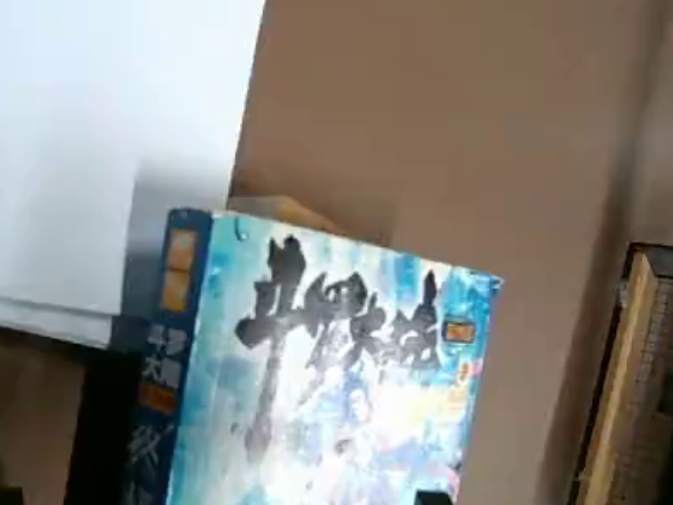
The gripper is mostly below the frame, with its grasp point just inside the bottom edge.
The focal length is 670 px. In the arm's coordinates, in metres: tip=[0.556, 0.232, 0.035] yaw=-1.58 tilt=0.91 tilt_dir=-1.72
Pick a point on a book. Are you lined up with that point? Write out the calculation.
Book: pixel (306, 449)
Spot straight below the gripper: (220, 499)
Gap right in the image ≈ 0.031 m
Gap up in the image ≈ 0.001 m
Image right, in the arm's axes = (cos(yaw), sin(yaw)) = (cos(-1.58), sin(-1.58)) = (-0.009, -1.000)
Image up, in the arm's axes = (-sin(yaw), cos(yaw)) = (1.000, -0.009)
Move = gap right · image right + gap up · image up = 0.031 · (-0.009, -1.000) + 0.001 · (1.000, -0.009) = (0.001, -0.031) m
New position = tip + move = (0.556, 0.232) + (0.001, -0.031) = (0.557, 0.201) m
Distance to move = √(0.001² + (-0.031)²) = 0.031 m
Lined up (within 0.02 m)? 0.031 ≥ 0.02, so no
